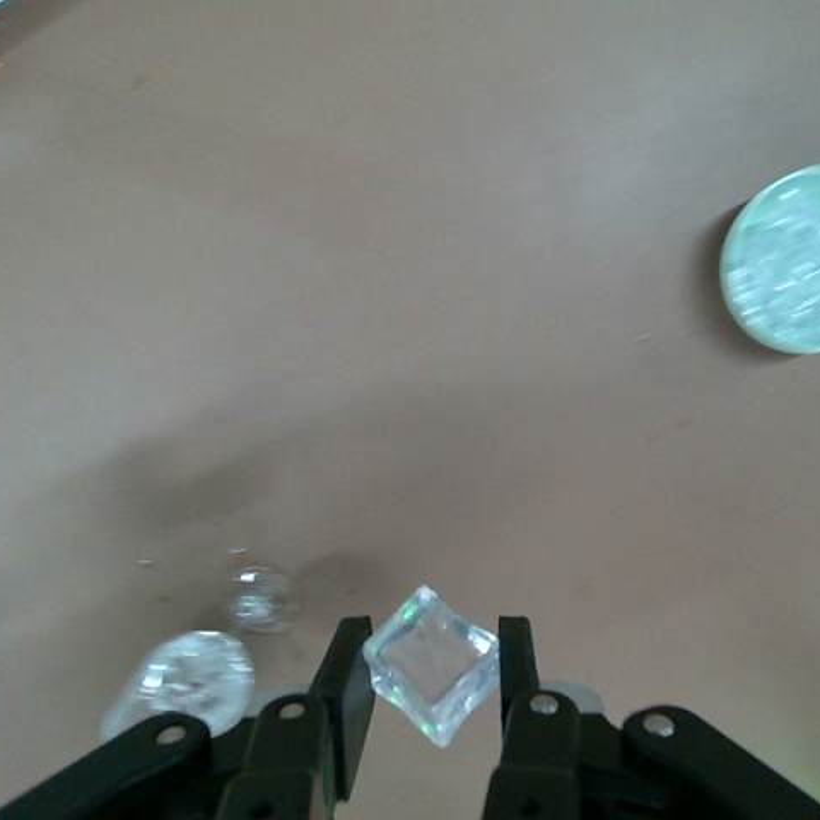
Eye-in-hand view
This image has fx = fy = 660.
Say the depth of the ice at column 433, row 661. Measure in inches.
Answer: The estimated depth of the ice at column 433, row 661 from the camera is 6.1 inches.
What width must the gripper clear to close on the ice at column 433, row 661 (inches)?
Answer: Width-wise, the ice at column 433, row 661 comes in at 1.1 inches.
